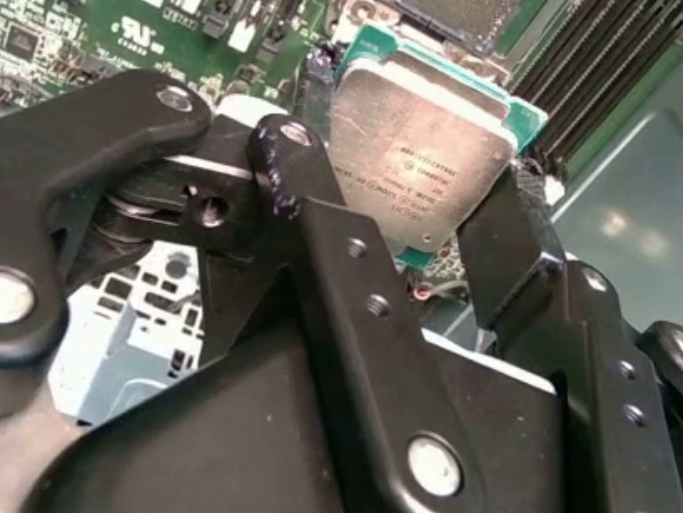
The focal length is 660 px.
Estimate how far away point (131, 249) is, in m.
0.10
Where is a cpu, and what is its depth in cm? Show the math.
Pixel: (421, 156)
Edges: (331, 104), (485, 195)
Apparent size = √((485 - 331)² + (195 - 104)²) = 179 px
Real size ≈ 4.2 cm
Depth = focal length · real size / apparent size = 660 · 4.2 / 179 = 15.5 cm
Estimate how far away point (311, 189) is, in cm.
10.0
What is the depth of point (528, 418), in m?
0.08
